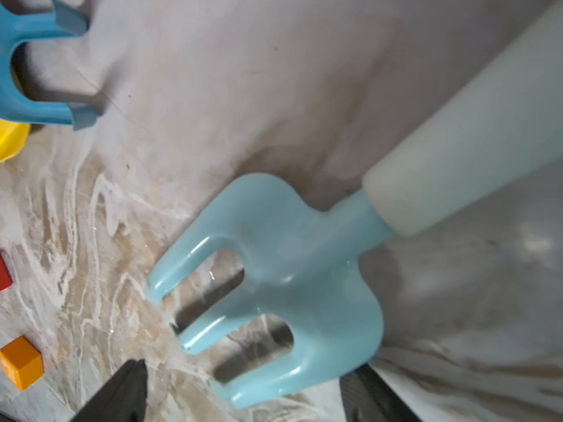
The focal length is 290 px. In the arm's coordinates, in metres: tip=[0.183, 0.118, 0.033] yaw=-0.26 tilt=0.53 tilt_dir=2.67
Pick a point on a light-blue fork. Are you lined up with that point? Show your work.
Light-blue fork: pixel (286, 290)
Where the gripper would land: (276, 327)
Error right in the image ~ 0.007 m
Error up in the image ~ 0.025 m
Image right, in the arm's axes = (cos(yaw), sin(yaw)) = (cos(-0.26), sin(-0.26)) = (0.966, -0.257)
Image up, in the arm's axes = (-sin(yaw), cos(yaw)) = (0.257, 0.966)
Move = error right * image right + error up * image up = 0.007 * (0.966, -0.257) + 0.025 * (0.257, 0.966) = (0.013, 0.022) m
Goal = tip + move = (0.183, 0.118) + (0.013, 0.022) = (0.196, 0.140) m
Length of the move = sqrt(0.013**2 + 0.022**2) = 0.026 m
Lined up (within 0.02 m)? 0.026 >= 0.02, so no
